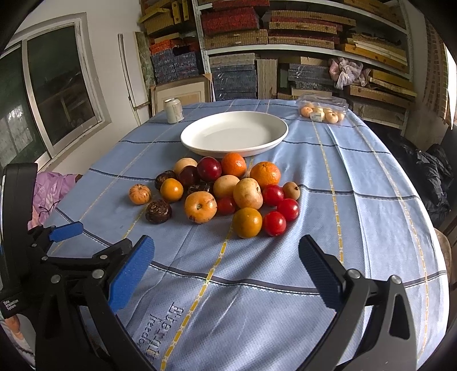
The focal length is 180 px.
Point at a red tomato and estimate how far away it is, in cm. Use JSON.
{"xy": [273, 224], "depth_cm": 20.1}
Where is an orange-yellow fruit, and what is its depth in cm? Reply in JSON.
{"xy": [267, 174], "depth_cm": 25.5}
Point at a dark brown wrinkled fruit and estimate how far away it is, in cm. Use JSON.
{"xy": [159, 210], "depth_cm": 24.4}
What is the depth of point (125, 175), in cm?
37.5
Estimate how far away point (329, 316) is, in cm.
12.0
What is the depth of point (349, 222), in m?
0.20
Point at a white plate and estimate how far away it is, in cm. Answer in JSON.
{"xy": [246, 133], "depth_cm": 43.0}
